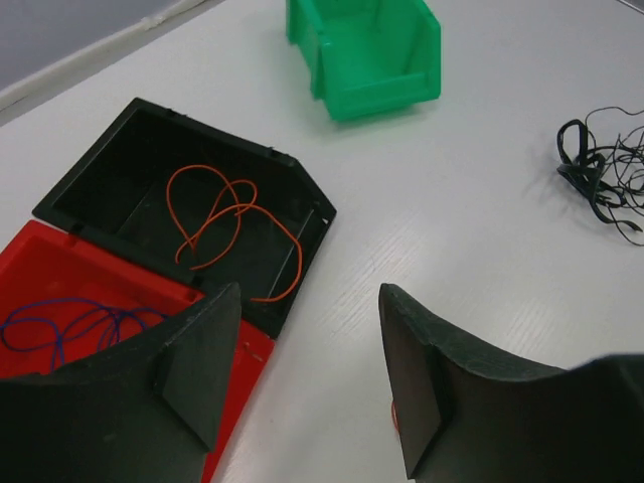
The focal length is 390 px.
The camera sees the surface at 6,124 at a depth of 38.9 centimetres.
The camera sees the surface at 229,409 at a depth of 25.6 centimetres.
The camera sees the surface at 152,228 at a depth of 34.1 centimetres.
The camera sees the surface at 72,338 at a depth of 29.7 centimetres.
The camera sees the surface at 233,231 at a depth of 34.6 centimetres.
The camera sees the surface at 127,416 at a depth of 6.4 centimetres.
